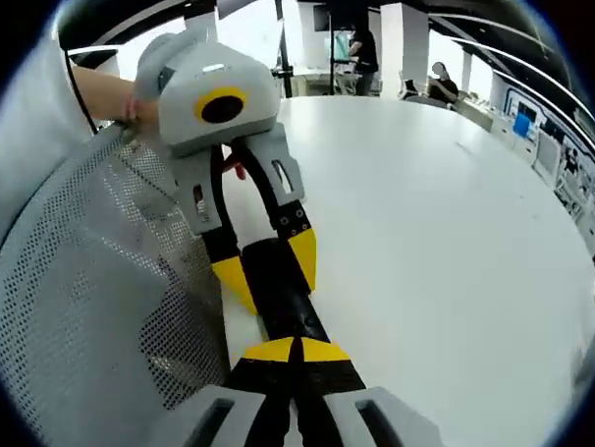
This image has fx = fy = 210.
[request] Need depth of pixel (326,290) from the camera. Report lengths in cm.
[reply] 15.8
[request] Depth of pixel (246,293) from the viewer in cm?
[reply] 13.4
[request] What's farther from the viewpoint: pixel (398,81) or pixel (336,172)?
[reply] pixel (398,81)
